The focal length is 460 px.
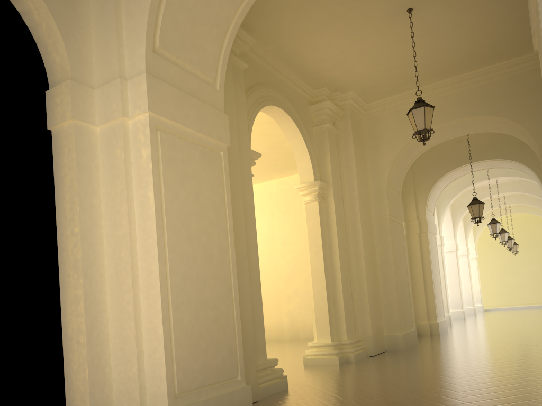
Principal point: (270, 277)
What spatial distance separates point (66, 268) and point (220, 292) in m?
1.76

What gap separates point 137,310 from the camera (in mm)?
4924

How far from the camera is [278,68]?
9944 mm

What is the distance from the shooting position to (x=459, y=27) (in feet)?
30.1

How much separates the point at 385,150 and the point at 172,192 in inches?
338

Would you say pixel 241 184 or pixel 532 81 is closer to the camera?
pixel 241 184

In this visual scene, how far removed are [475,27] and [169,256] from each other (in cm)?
817

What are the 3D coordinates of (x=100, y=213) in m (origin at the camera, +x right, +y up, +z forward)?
(-1.89, 0.71, 5.14)

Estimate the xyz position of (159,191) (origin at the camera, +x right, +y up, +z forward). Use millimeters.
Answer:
(-1200, 914, 4967)

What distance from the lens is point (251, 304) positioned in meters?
7.61

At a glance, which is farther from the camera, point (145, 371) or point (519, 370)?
point (519, 370)

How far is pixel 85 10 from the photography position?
526 cm

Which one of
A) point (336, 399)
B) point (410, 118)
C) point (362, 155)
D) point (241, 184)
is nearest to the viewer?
point (336, 399)

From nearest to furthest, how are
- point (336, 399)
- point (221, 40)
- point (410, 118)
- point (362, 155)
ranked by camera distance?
point (221, 40) < point (336, 399) < point (410, 118) < point (362, 155)

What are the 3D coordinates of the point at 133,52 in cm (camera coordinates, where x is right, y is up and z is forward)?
(-151, 246, 509)

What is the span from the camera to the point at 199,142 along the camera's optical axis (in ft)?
18.6

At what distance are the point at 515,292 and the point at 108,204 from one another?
116 ft

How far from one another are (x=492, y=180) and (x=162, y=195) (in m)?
18.8

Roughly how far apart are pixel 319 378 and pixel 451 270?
1782cm

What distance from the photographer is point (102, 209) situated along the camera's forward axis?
5.16 meters

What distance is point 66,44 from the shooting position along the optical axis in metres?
5.00

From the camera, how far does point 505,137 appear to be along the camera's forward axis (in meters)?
14.8

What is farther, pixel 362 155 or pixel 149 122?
pixel 362 155
